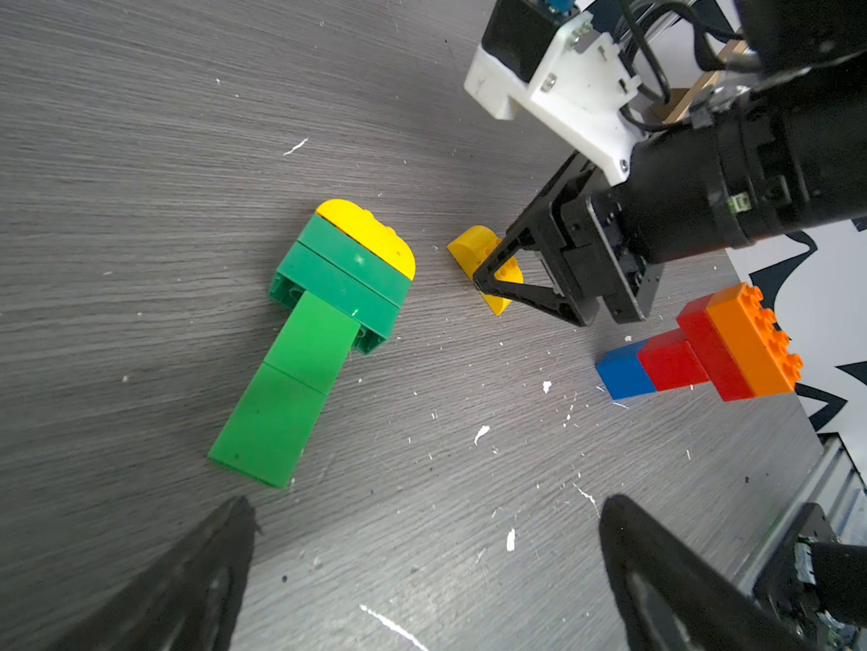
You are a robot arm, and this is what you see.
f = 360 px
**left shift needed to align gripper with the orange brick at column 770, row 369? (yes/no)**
No

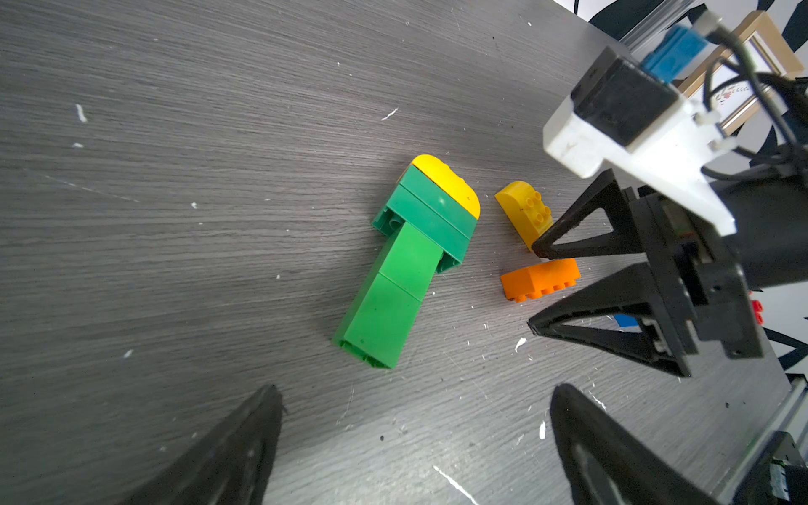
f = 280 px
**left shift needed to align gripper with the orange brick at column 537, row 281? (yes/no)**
No

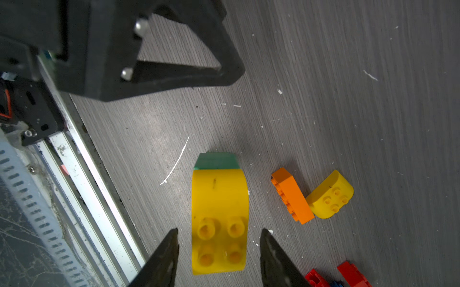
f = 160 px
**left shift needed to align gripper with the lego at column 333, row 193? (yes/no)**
No

